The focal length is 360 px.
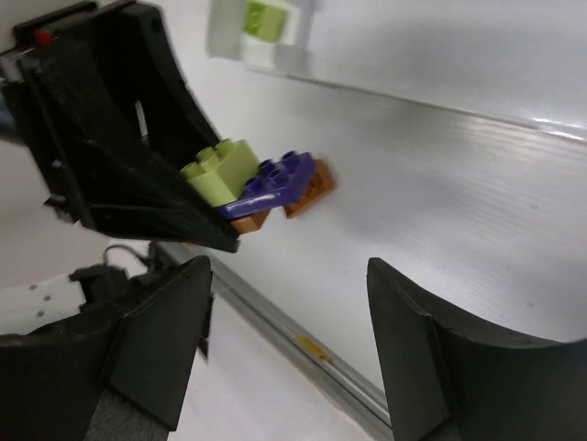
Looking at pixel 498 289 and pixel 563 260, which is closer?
pixel 563 260

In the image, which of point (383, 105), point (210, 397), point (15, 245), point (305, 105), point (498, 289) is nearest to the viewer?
point (498, 289)

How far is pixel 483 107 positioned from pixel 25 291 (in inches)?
19.20

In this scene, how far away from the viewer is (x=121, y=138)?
6.42 inches

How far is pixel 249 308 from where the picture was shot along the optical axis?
44.5 cm

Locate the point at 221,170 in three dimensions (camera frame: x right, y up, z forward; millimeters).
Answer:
(-40, 24, 180)

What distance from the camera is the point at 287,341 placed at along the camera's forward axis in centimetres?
40.2

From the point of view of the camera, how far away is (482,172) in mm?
237

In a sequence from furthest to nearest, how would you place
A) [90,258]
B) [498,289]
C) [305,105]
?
1. [90,258]
2. [305,105]
3. [498,289]

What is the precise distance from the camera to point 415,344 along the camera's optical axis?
85mm

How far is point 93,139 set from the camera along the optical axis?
153mm

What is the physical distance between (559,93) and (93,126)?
9.52 inches

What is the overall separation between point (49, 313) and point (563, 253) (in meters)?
0.491

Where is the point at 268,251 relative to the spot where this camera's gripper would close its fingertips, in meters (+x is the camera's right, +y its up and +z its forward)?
(-0.032, -0.019, 0.258)

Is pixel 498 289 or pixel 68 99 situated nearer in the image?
pixel 68 99

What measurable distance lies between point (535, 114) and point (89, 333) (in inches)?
9.57

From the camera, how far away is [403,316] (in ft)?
0.312

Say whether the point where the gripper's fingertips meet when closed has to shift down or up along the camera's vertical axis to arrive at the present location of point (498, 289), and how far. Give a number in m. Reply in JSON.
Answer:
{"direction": "down", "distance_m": 0.029}

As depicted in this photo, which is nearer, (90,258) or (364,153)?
(364,153)

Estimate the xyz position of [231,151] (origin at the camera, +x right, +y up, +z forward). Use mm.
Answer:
(-37, 35, 190)

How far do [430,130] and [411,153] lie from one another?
2.2cm

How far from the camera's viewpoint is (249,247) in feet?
1.416

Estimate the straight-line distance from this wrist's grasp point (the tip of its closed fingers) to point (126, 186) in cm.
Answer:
9.9

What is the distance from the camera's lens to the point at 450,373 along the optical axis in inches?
2.55

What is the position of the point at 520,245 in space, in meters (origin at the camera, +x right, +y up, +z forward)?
(0.139, -0.018, 0.227)

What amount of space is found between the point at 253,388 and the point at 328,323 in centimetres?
17.3

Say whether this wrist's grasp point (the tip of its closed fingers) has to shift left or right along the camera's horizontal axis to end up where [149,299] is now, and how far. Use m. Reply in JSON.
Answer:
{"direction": "left", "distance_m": 0.035}
